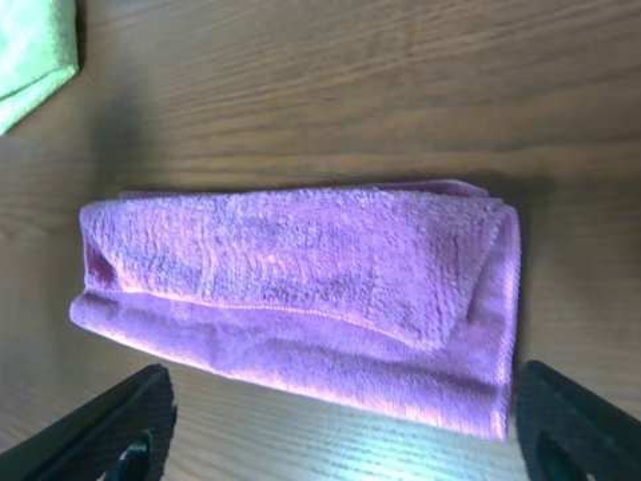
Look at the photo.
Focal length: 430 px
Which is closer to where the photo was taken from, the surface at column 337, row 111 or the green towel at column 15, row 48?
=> the surface at column 337, row 111
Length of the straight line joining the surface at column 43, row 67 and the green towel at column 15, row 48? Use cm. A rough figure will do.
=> approximately 5 centimetres
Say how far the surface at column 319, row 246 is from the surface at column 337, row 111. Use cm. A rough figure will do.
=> approximately 8 centimetres
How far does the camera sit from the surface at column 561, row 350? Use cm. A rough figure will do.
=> approximately 17 centimetres
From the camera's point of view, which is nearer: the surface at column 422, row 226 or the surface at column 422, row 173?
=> the surface at column 422, row 226
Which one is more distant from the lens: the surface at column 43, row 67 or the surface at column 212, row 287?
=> the surface at column 43, row 67
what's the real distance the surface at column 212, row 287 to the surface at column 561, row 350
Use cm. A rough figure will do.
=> approximately 19 centimetres
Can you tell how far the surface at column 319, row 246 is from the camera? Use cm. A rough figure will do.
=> approximately 23 centimetres
